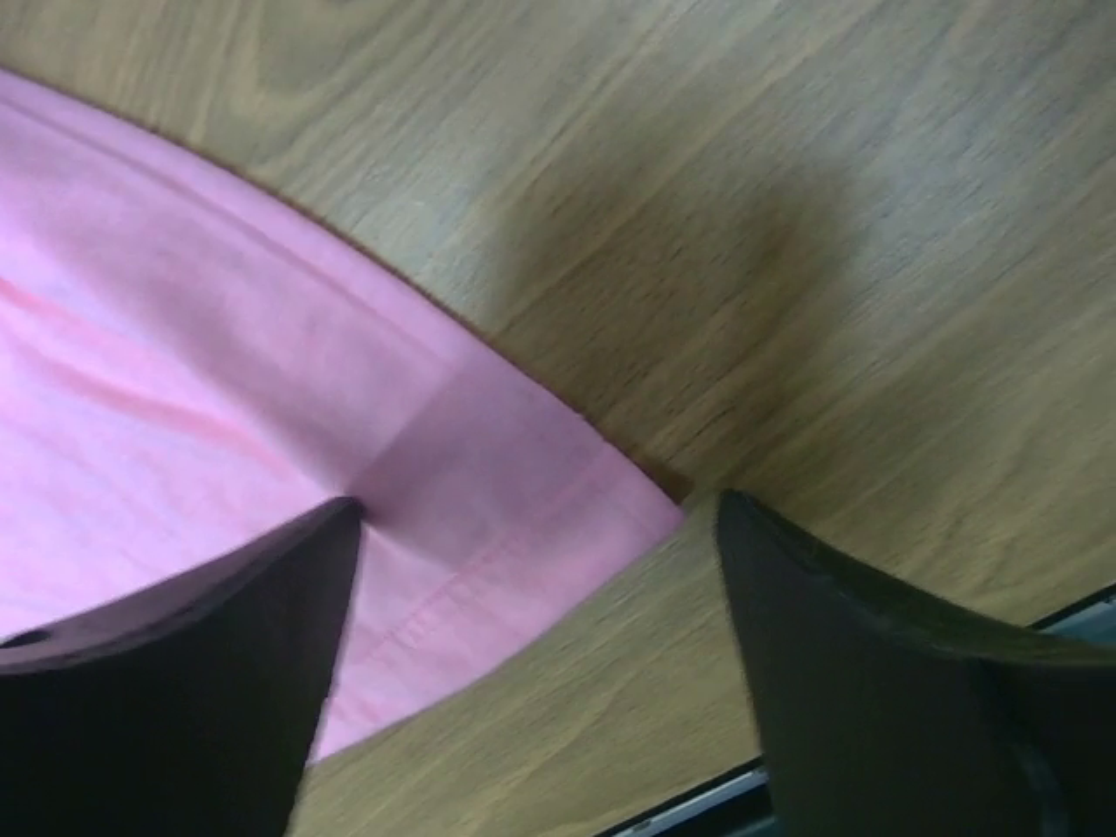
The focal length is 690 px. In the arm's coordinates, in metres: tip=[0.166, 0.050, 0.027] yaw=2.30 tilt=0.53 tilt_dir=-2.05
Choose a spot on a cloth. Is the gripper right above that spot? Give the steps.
Cloth: pixel (215, 370)
Spot straight below the gripper: (545, 494)
Offset right in the image: about -0.077 m
Offset up in the image: about 0.027 m
Image right, in the arm's axes = (cos(yaw), sin(yaw)) = (cos(2.30), sin(2.30)) = (-0.666, 0.746)
Image up, in the arm's axes = (-sin(yaw), cos(yaw)) = (-0.746, -0.666)
Move = offset right * image right + offset up * image up = -0.077 * (-0.666, 0.746) + 0.027 * (-0.746, -0.666) = (0.031, -0.075) m
Goal = tip + move = (0.166, 0.050) + (0.031, -0.075) = (0.197, -0.025) m
Length of the move = sqrt(0.031^2 + (-0.075)^2) = 0.081 m
Lined up (within 0.02 m)? 0.081 >= 0.02, so no
